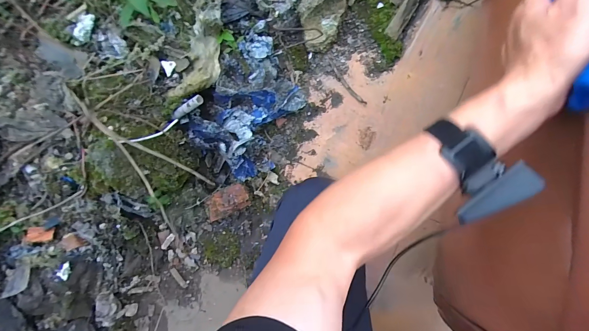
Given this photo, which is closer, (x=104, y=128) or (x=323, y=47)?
(x=104, y=128)

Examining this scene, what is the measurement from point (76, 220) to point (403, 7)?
88.1 cm

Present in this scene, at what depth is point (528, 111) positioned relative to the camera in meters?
0.233

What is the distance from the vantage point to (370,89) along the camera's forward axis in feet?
2.253

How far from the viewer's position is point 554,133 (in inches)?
10.79

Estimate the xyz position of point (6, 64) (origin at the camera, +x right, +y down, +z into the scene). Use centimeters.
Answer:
(-61.4, -21.6, 60.9)

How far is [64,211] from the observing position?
0.599 metres

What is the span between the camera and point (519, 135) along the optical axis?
24.2 centimetres

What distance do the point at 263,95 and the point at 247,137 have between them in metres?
0.099

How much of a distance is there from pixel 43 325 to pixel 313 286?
748 mm

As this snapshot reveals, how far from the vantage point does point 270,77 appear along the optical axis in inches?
25.90

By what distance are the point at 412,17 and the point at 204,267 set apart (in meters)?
0.781

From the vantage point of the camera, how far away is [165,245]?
2.209 ft

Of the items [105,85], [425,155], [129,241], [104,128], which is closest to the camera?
[425,155]

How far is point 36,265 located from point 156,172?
0.319m

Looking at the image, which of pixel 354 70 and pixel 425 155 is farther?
pixel 354 70

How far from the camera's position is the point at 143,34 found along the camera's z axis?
22.45 inches

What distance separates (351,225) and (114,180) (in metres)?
0.511

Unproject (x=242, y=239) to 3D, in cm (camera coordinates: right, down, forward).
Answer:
(-12.4, 17.5, 67.5)

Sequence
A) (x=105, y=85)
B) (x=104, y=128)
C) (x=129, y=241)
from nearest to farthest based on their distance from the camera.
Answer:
(x=104, y=128), (x=105, y=85), (x=129, y=241)

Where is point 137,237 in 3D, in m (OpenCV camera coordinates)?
(-0.353, 0.163, 0.643)

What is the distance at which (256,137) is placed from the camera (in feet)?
2.191

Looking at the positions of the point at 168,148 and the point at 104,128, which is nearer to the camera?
the point at 104,128
